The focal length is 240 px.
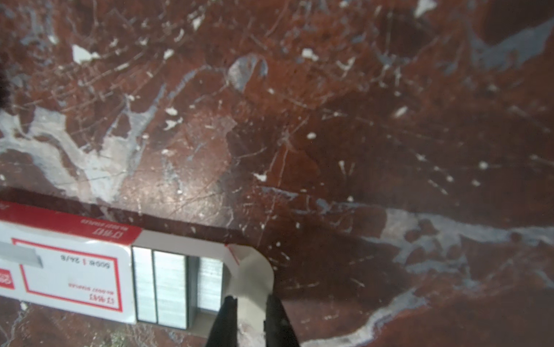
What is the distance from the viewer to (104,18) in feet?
0.22

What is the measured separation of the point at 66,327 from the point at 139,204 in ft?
0.29

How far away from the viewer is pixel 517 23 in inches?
2.67

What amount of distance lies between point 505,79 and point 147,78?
101 mm

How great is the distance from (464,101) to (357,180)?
3.5cm

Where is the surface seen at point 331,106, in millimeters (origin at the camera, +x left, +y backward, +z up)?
(-16, -75, 19)

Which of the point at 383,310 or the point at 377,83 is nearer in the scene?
the point at 377,83

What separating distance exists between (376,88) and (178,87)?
0.06m

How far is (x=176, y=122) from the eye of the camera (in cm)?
7.7

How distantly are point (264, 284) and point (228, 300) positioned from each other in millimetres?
15

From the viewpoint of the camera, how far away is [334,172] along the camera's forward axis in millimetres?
83

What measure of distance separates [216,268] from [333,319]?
54 millimetres

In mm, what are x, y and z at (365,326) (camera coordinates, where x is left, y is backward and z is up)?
(-35, -107, -59)

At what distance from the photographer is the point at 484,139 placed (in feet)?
0.26

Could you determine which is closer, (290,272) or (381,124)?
(381,124)

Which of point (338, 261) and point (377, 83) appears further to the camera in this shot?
point (338, 261)

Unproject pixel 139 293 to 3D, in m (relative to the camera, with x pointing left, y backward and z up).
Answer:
(0.054, -0.092, -0.044)

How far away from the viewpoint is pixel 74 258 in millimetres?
86

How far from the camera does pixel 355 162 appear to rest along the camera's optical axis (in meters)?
0.08

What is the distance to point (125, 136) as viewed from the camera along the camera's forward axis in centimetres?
7.9

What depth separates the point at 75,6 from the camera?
0.213 ft
